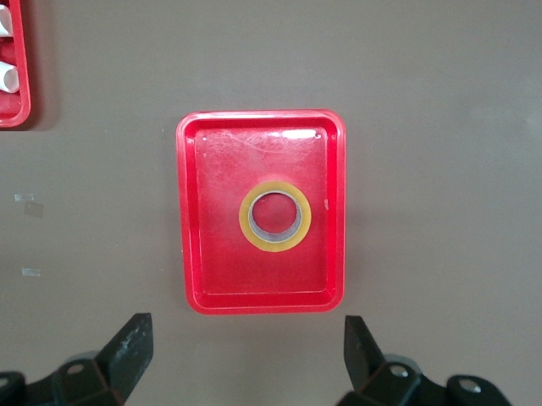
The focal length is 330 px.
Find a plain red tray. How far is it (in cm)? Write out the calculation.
Pixel: (230, 151)
Edge pixels: (260, 110), (265, 312)
Size in the image = sqrt((265 - 260)^2 + (312 - 110)^2) = 202 px
True size ≈ 33.2 cm
Distance from the camera = focal length * true size / size in the image = 330 * 33.2 / 202 = 54.2 cm
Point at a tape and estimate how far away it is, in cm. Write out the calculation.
Pixel: (268, 241)
Edge pixels: (239, 216), (311, 216)
Size in the image = 311 - 239 = 72 px
True size ≈ 11.2 cm
Distance from the camera = focal length * true size / size in the image = 330 * 11.2 / 72 = 51.3 cm
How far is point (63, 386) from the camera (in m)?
0.099
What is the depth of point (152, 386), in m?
0.603
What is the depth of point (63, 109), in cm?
53.5
